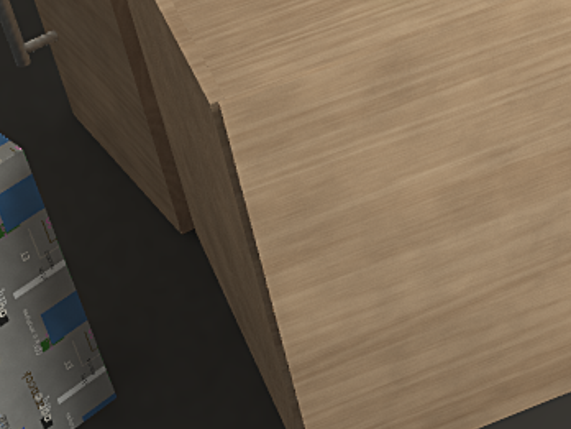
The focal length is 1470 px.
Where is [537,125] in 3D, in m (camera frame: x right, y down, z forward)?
(0.128, -0.045, 0.742)

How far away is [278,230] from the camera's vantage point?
0.73 m

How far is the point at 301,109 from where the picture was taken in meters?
0.69

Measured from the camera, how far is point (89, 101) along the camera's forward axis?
43.46 inches

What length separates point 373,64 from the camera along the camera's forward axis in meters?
0.69

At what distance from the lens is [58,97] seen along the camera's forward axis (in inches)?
47.46

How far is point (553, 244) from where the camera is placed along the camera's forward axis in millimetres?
796

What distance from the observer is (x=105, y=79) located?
1.02m

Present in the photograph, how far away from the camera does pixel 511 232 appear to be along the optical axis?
780mm

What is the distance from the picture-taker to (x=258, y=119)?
68.4 centimetres
